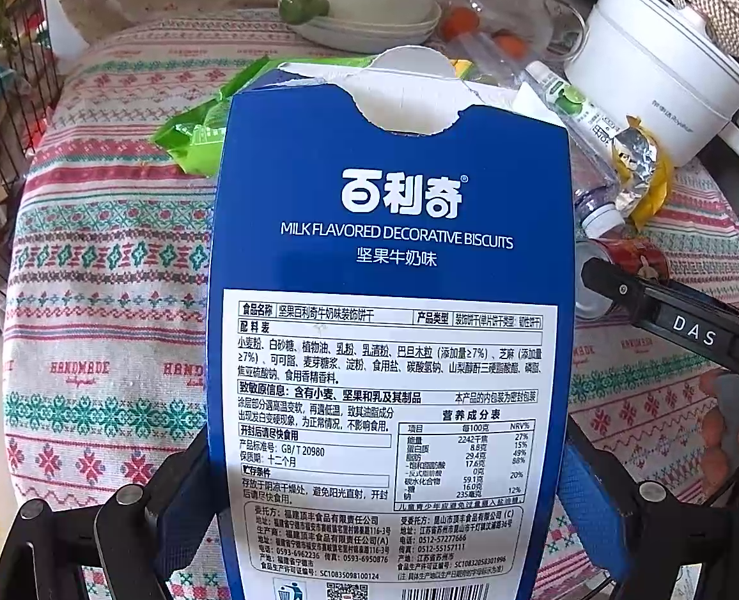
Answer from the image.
Query: Tell me how far into the scene the blue biscuit box located at (392, 269) sits, measured from the camera. I need it in inches. Return JSON.
Result: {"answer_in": 3.4}
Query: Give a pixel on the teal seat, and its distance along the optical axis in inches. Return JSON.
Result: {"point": null, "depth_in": null}
Query: Distance of pixel (137, 352) from camera < 3.2 inches? Return JSON.
Result: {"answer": false}
Query: So how far away from us is pixel (417, 490) in this picture? I need it in inches. Return JSON.
Result: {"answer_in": 3.3}
